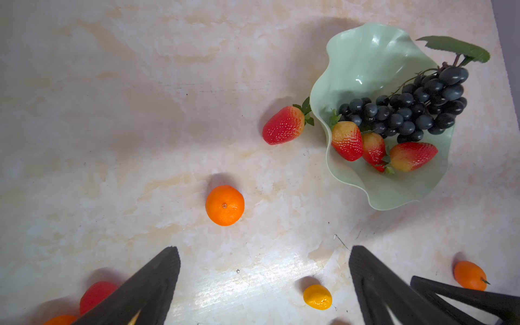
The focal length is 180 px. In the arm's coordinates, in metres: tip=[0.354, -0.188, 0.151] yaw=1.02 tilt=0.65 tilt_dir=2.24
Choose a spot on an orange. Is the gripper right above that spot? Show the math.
Orange: pixel (224, 205)
Going straight down, the gripper lands at: (235, 217)
Gap right in the image ≈ -0.012 m
Gap up in the image ≈ 0.014 m
Image right, in the arm's axes = (cos(yaw), sin(yaw)) = (cos(1.02), sin(1.02)) = (0.523, 0.852)
Image up, in the arm's axes = (-sin(yaw), cos(yaw)) = (-0.852, 0.523)
Move = gap right · image right + gap up · image up = -0.012 · (0.523, 0.852) + 0.014 · (-0.852, 0.523) = (-0.018, -0.003) m
Target = tip + move = (0.354, -0.188) + (-0.018, -0.003) = (0.336, -0.191) m
Distance to move = √((-0.018)² + (-0.003)²) = 0.018 m
Lined up (within 0.02 m)? 0.018 < 0.02, so yes
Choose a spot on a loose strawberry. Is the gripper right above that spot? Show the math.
Loose strawberry: pixel (283, 125)
Going straight down, the gripper lands at: (235, 217)
Gap right in the image ≈ 0.059 m
Gap up in the image ≈ 0.102 m
Image right, in the arm's axes = (cos(yaw), sin(yaw)) = (cos(1.02), sin(1.02)) = (0.523, 0.852)
Image up, in the arm's axes = (-sin(yaw), cos(yaw)) = (-0.852, 0.523)
Move = gap right · image right + gap up · image up = 0.059 · (0.523, 0.852) + 0.102 · (-0.852, 0.523) = (-0.056, 0.104) m
Target = tip + move = (0.354, -0.188) + (-0.056, 0.104) = (0.298, -0.084) m
Distance to move = √((-0.056)² + 0.104²) = 0.118 m
Lined up (within 0.02 m)? 0.118 ≥ 0.02, so no
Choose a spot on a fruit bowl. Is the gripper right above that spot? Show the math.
Fruit bowl: pixel (363, 61)
Going straight down, the gripper lands at: (235, 217)
Gap right in the image ≈ 0.183 m
Gap up in the image ≈ 0.201 m
Image right, in the arm's axes = (cos(yaw), sin(yaw)) = (cos(1.02), sin(1.02)) = (0.523, 0.852)
Image up, in the arm's axes = (-sin(yaw), cos(yaw)) = (-0.852, 0.523)
Move = gap right · image right + gap up · image up = 0.183 · (0.523, 0.852) + 0.201 · (-0.852, 0.523) = (-0.076, 0.261) m
Target = tip + move = (0.354, -0.188) + (-0.076, 0.261) = (0.278, 0.073) m
Distance to move = √((-0.076)² + 0.261²) = 0.272 m
Lined up (within 0.02 m)? 0.272 ≥ 0.02, so no
